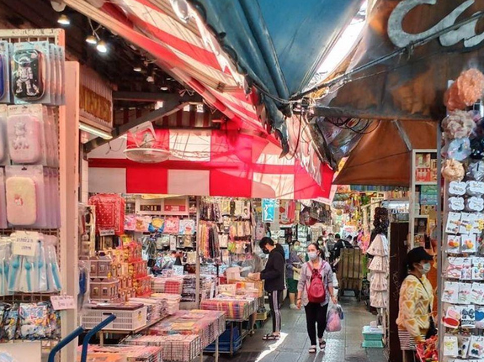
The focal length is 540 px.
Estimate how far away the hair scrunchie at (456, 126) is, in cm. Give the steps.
Edges: (440, 124), (476, 124)
Physical span ≈ 28.7 cm
Apparent span = 476 - 440 = 36 px
Depth = focal length · physical span / apparent span = 540 · 28.7 / 36 = 430.5 cm
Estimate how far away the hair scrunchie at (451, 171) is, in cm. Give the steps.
Edges: (440, 170), (465, 170)
Physical span ≈ 19.7 cm
Apparent span = 465 - 440 = 25 px
Depth = focal length · physical span / apparent span = 540 · 19.7 / 25 = 425.5 cm
